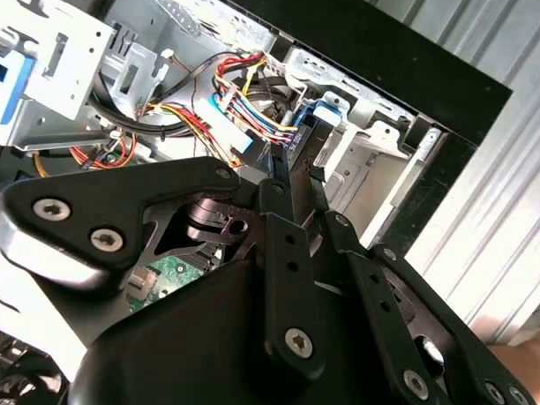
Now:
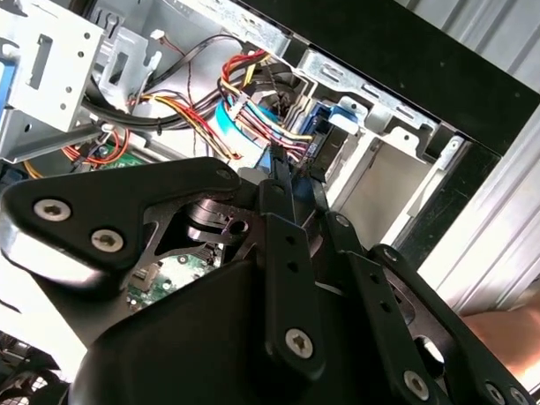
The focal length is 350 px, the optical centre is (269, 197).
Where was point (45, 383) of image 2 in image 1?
[33, 388]
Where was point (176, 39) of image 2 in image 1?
[184, 58]
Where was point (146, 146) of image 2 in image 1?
[151, 157]
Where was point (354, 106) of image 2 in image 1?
[337, 100]
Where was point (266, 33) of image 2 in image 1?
[255, 31]
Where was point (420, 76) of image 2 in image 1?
[395, 70]
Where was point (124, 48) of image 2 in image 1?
[135, 62]
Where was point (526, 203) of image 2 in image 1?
[524, 221]
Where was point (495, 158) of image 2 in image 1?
[471, 148]
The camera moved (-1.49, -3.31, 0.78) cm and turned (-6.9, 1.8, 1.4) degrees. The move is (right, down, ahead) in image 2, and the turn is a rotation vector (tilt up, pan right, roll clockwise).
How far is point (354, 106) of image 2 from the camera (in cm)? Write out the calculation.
Same point in image 1: (337, 100)
Lens distortion: small
Corrected for the turn = (337, 100) rotated by (6.9, -1.8, -1.4) degrees = (325, 52)
Shift in y = 52 - 106 = -54 px
Pixels from centre = 52 - 197 = -145 px
Depth = (focal length * move down - pixels from centre * move ahead) / shift = (350 * (-3.31) - (-145) * 0.78) / (-54) = (-1158.5 - (-113.1)) / (-54) = -1045.4 / (-54) = 19.4 cm
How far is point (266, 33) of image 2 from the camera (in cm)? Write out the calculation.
Same point in image 1: (255, 31)
Lens distortion: small
Corrected for the turn = (255, 31) rotated by (6.9, -1.8, -1.4) degrees = (238, -24)
Shift in y = -24 - 33 = -57 px
Pixels from centre = -24 - 197 = -221 px
Depth = (focal length * move down - pixels from centre * move ahead) / shift = (350 * (-3.31) - (-221) * 0.78) / (-57) = (-1158.5 - (-172.38)) / (-57) = -986.12 / (-57) = 17.3 cm
